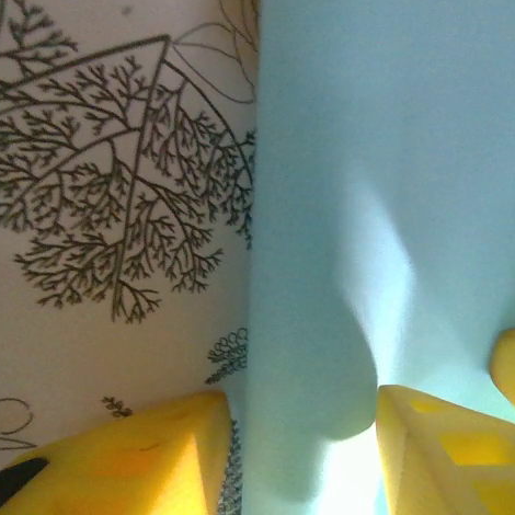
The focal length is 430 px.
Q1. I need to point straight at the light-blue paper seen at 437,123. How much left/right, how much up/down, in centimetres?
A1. 3 cm to the right / 6 cm up

